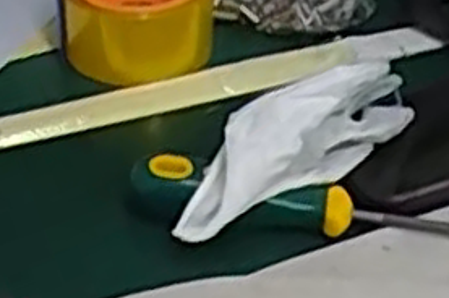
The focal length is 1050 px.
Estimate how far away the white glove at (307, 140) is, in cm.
52.3
